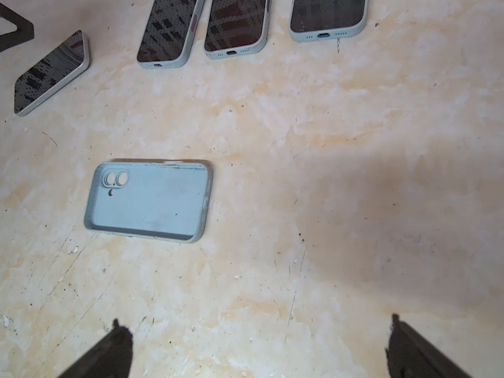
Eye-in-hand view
Prompt: Along the approach vector, what's the offset from the TCP to the light blue phone case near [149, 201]? Report lengths in inches. Leave out the unit.
Response: 7.3

Prompt: How much do the fingers need to go left or right to get in line with the light blue phone case? Report lengths in inches. Leave out the unit. Positive means right.
Response: -4.5

